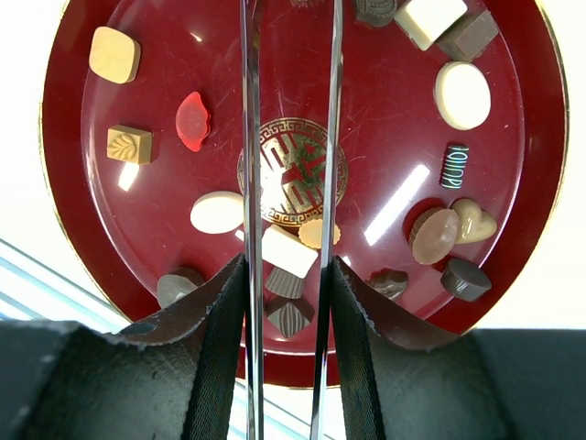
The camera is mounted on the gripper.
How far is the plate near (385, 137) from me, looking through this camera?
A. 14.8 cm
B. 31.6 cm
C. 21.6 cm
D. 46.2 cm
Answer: C
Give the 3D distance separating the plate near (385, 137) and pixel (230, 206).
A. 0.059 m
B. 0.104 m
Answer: B
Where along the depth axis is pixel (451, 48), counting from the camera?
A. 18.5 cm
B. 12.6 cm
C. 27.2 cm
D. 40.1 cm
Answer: A
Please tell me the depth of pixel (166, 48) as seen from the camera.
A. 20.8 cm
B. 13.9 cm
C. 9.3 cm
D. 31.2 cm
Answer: A
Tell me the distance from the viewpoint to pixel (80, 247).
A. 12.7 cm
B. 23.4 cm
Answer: B
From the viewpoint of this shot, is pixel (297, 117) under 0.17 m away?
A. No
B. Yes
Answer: A
